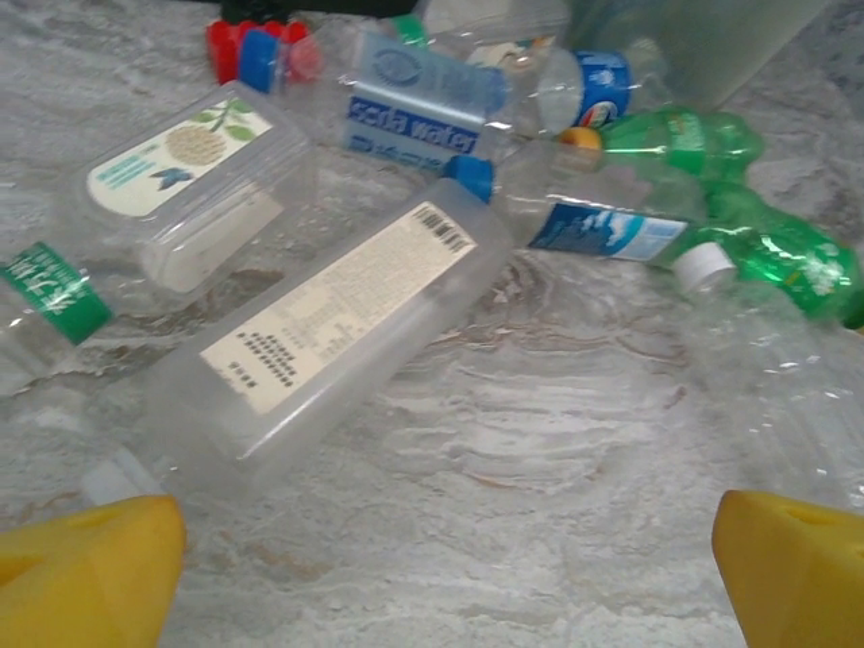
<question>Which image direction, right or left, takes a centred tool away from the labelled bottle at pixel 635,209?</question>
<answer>left</answer>
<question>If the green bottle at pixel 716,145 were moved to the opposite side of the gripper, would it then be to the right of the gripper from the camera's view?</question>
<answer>no</answer>
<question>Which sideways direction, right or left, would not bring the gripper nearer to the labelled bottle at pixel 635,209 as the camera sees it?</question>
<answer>left</answer>
